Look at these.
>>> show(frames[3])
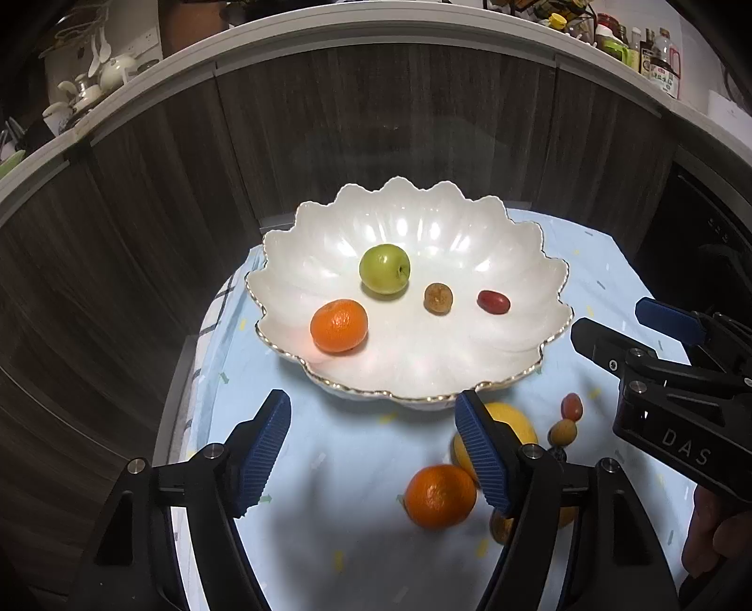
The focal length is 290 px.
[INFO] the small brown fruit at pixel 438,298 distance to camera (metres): 0.26
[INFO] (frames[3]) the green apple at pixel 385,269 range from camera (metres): 0.26
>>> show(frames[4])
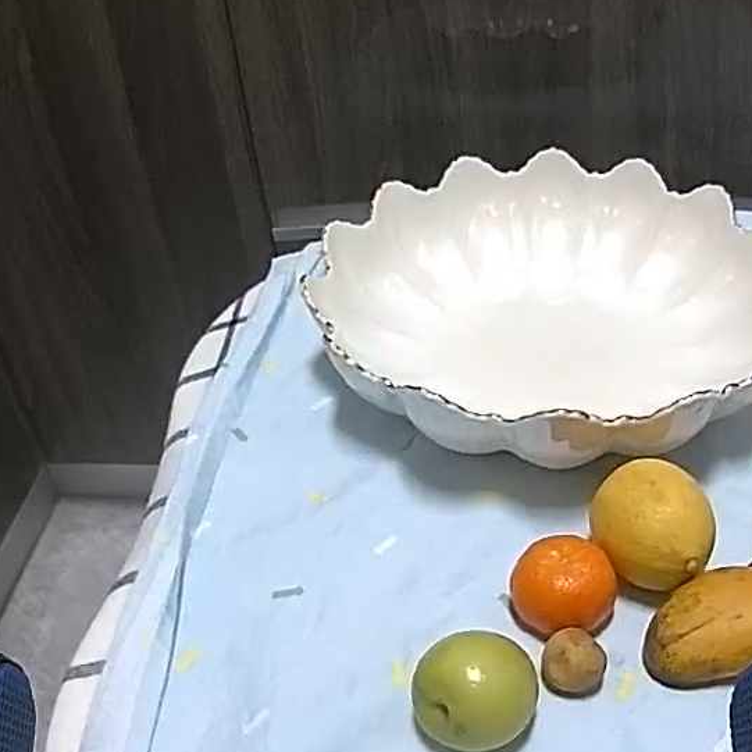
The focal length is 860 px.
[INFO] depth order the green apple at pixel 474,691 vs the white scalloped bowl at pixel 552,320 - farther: white scalloped bowl
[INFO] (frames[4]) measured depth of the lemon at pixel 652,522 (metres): 0.35
